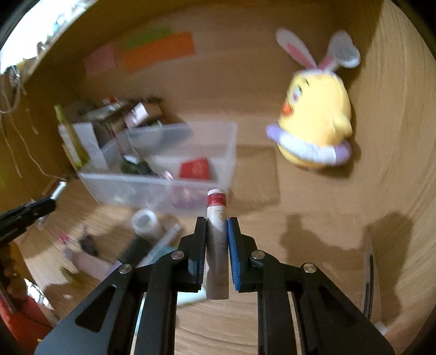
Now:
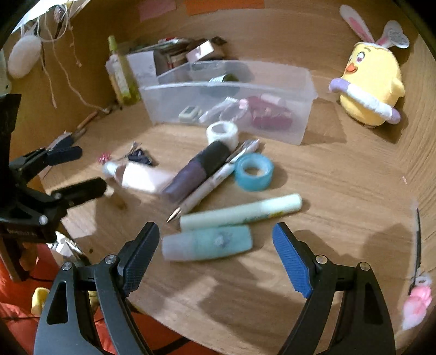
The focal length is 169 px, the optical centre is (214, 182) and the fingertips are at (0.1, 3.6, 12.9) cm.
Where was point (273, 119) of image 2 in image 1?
[191, 200]
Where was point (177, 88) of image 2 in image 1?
[106, 180]
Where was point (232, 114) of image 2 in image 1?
[154, 200]
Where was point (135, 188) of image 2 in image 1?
[87, 273]
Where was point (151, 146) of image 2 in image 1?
[97, 231]
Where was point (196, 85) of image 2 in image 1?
[119, 179]
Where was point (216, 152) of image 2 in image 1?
[137, 249]
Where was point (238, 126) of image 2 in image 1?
[160, 212]
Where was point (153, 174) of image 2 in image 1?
[97, 263]
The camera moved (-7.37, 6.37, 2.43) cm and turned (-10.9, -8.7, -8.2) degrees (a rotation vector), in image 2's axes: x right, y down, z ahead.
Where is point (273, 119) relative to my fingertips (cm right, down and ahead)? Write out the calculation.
In image 1: (191, 200)
Lens distortion: too large to triangulate
Depth by eye ≈ 19.2 cm
Right of the camera ≈ 7.3 cm
Down from the camera ≈ -7.9 cm
From the fingertips = (right, down, depth) - fingertips = (7.3, -7.9, 19.2) - (0.1, 3.6, 12.9) = (7.2, -11.5, 6.3) cm
Between the fingers? no
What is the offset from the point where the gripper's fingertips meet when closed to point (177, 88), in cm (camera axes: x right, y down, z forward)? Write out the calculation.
In image 1: (106, 180)
Lens distortion: too large to triangulate
Depth by eye ≈ 20.8 cm
Right of the camera ≈ -5.2 cm
Down from the camera ≈ -13.2 cm
From the fingertips = (right, down, depth) - fingertips = (-5.2, -13.2, 20.8) - (0.1, 3.6, 12.9) = (-5.3, -16.8, 7.9) cm
Between the fingers? no
